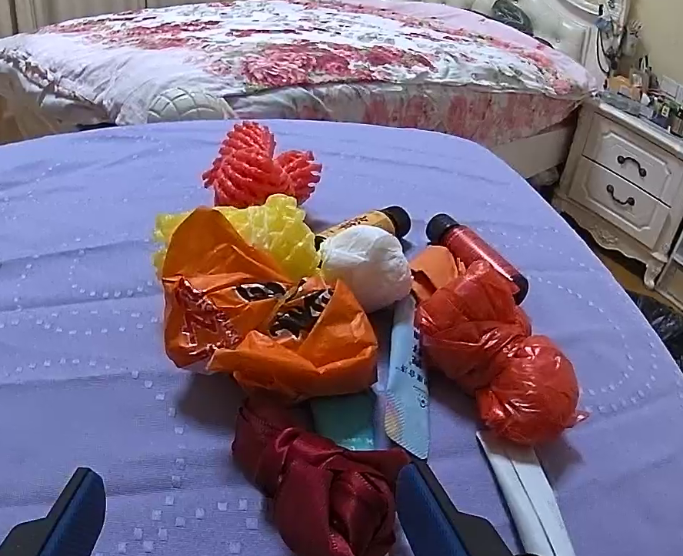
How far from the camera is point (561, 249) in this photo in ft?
1.02

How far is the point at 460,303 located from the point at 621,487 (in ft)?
0.35

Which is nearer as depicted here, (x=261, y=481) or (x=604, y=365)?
(x=261, y=481)

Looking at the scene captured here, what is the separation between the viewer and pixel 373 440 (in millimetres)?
162

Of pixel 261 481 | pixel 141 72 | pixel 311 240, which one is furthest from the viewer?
pixel 141 72

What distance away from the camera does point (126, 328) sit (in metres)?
0.20

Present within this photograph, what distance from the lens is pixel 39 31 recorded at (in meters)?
1.28

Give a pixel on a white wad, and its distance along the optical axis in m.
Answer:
(366, 266), 0.197 m

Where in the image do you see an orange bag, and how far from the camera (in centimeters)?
[265,320], 16.4 centimeters

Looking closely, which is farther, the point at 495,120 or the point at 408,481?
the point at 495,120

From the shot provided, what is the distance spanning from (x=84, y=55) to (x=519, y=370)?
88.2 centimetres

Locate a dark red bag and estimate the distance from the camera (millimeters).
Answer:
(328, 490), 115 millimeters

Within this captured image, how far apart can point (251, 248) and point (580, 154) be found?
1.84 m

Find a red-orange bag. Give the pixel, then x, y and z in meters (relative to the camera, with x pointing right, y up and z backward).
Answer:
(496, 343), at (0.061, -0.024, -0.177)

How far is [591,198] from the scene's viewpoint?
5.472 ft

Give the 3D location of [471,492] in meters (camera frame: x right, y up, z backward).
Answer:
(0.050, -0.075, -0.155)

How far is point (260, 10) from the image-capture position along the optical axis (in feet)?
5.17

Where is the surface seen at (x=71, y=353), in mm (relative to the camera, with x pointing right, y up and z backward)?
(-116, -30, -179)

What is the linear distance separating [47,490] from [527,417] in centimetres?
17.5

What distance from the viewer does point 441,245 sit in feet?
0.89

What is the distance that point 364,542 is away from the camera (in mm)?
109

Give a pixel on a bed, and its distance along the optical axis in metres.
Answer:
(288, 51), 0.738 metres
